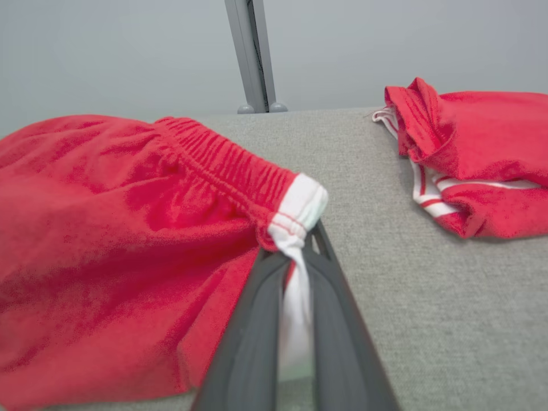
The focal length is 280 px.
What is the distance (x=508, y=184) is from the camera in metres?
0.16

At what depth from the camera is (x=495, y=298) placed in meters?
0.13

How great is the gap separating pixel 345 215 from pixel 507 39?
0.54 m

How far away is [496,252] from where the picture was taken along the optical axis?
0.14 metres

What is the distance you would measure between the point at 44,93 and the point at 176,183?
28.22 inches

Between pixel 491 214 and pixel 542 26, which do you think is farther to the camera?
pixel 542 26

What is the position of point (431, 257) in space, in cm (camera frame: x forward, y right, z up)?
(14.6, 8.6, -2.8)

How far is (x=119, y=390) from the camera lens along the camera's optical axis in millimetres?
121

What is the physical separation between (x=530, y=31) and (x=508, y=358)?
59.2 centimetres

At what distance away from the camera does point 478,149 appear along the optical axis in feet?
0.53

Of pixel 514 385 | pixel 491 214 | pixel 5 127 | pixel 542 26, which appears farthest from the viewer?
pixel 5 127

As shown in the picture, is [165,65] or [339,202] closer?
[339,202]

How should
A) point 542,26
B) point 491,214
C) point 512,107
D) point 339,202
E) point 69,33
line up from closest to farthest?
point 491,214
point 339,202
point 512,107
point 542,26
point 69,33

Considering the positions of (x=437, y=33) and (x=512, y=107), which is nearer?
(x=512, y=107)

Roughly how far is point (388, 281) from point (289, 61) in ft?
1.64

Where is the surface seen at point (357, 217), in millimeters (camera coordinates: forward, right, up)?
(173, 52, -7)

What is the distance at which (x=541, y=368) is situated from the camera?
0.10 meters

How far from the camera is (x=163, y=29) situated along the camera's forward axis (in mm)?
519

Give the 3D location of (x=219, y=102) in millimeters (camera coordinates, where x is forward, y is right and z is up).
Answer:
(606, -116, 222)

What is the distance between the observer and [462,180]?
158 millimetres

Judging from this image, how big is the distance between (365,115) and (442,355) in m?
0.24

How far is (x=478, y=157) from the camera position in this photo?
6.18 inches

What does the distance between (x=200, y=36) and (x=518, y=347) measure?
1.985 ft
